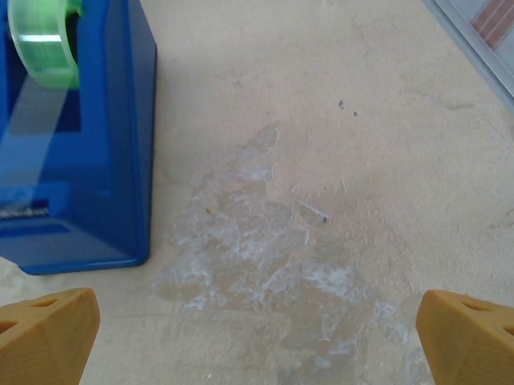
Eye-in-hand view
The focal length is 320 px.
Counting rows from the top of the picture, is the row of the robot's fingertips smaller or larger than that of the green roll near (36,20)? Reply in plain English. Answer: The row number is larger for the robot's fingertips.
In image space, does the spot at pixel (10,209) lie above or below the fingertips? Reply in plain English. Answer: The spot at pixel (10,209) appears above the fingertips in the shot.
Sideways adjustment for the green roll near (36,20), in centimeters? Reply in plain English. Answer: In the left-right direction, the green roll near (36,20) is displaced from the claw by 8.7cm left.
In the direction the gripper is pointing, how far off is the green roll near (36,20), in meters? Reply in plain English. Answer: In the pointing direction, the distance still to close between the jaws and the green roll near (36,20) is 0.070m.
